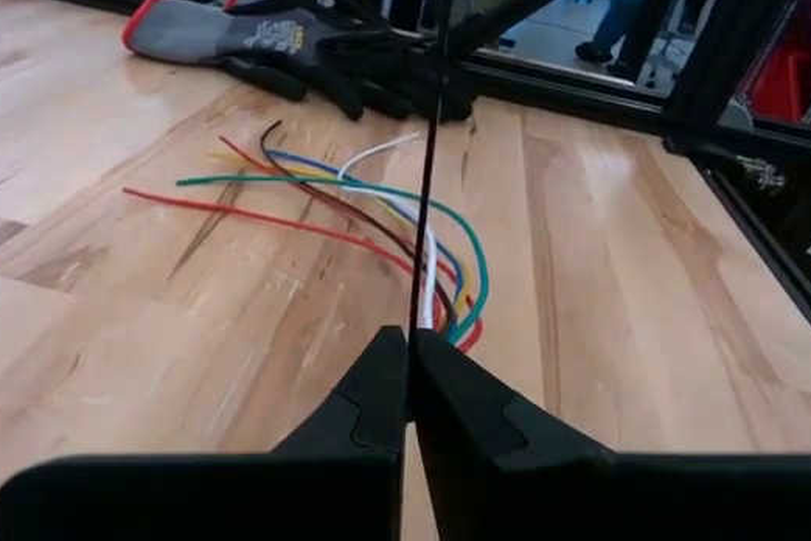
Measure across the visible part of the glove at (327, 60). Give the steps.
True size ~ 24.4 cm
Edge pixels: (131, 19), (436, 84)
Size in pixels = sqrt((436 - 131)**2 + (84 - 19)**2) = 312 px
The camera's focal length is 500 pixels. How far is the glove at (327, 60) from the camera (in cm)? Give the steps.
Depth = focal length * true size / size in pixels = 500 * 24.4 / 312 = 39.1 cm
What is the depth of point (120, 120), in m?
0.314
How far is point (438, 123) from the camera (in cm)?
39.2
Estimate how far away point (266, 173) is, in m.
0.291
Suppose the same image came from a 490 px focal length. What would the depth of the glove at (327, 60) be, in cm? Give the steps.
Depth = focal length * true size / size in pixels = 490 * 24.4 / 312 = 38.3 cm
